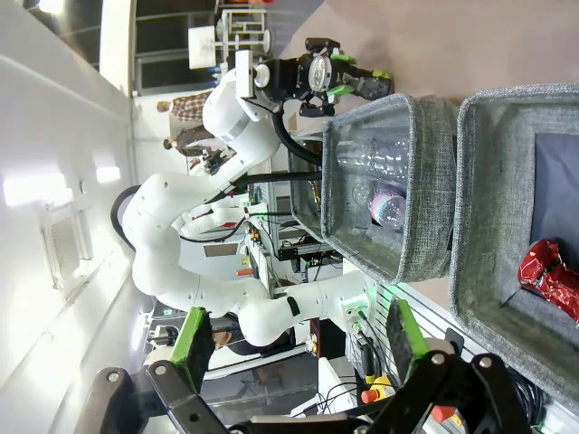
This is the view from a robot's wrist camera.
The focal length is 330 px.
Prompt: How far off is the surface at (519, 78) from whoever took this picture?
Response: approximately 0.8 ft

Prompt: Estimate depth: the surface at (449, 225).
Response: approximately 1.1 ft

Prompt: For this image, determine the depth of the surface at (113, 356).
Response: approximately 9.9 ft

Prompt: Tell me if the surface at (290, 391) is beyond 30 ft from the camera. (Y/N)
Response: N

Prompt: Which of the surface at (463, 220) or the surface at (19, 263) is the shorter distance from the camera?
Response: the surface at (463, 220)

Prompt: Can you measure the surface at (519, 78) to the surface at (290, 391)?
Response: approximately 13.3 ft

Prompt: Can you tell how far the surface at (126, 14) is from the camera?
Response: approximately 14.2 ft

